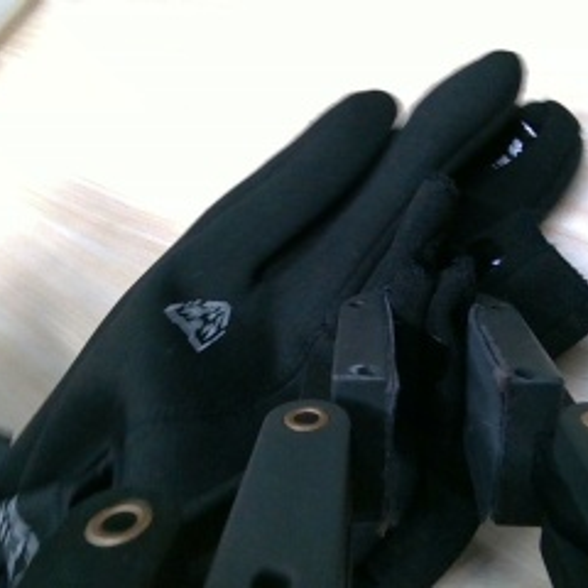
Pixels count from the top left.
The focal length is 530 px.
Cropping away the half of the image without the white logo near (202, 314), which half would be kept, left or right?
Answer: Left
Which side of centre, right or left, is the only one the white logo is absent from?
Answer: Right
